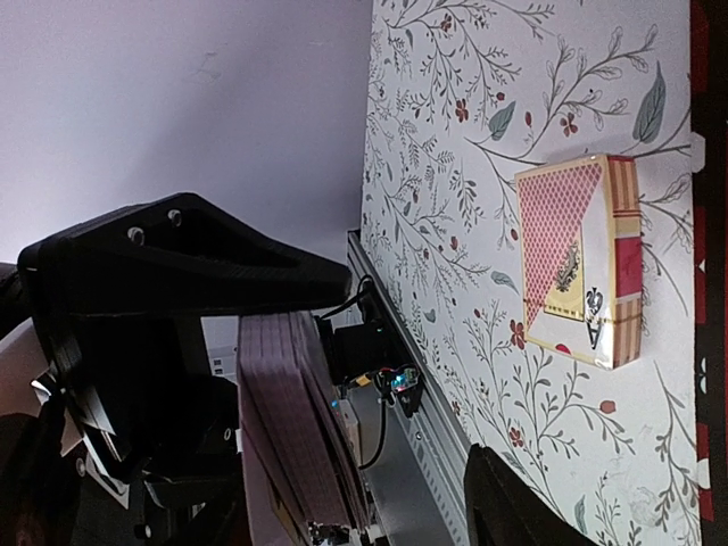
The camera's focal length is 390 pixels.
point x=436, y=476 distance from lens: 15.1in
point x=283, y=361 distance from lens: 3.0in
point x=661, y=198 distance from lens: 4.9in
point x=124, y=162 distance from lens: 18.6in
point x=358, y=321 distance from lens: 22.6in
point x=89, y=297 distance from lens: 3.3in
